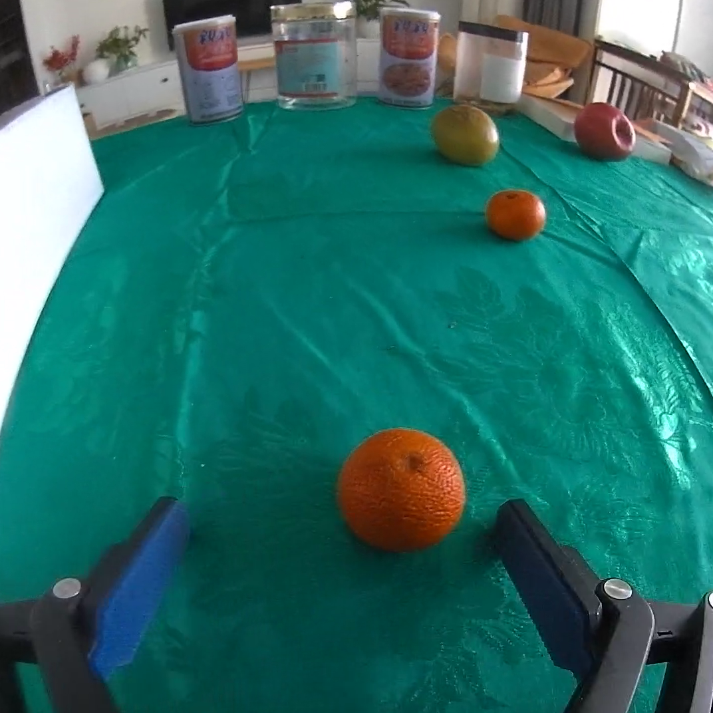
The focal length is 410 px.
Input: which one closer to camera, the large orange or the small tangerine?
Output: The large orange
Input: How wide is the large orange where the fingers would close on it?
Output: About 3.4 centimetres
Input: Need depth of the yellow-green fruit from the camera.
Output: About 24.5 centimetres
Input: Please compare the plastic container and the red apple and say which is nearer to the camera.
Output: The red apple
